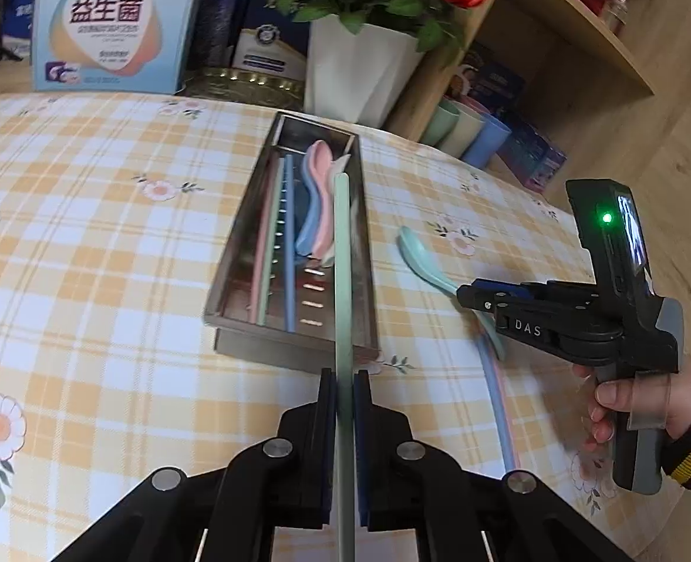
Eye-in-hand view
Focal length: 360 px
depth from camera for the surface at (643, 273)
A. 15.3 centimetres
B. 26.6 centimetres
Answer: A. 15.3 centimetres
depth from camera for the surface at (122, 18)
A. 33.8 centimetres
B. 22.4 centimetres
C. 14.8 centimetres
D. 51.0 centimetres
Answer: A. 33.8 centimetres
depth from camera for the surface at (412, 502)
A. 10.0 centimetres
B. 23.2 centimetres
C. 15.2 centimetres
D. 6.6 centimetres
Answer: D. 6.6 centimetres
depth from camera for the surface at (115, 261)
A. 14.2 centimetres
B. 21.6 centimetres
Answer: B. 21.6 centimetres
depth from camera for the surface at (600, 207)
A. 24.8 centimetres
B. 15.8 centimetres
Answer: B. 15.8 centimetres
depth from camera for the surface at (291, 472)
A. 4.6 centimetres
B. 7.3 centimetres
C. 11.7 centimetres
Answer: B. 7.3 centimetres
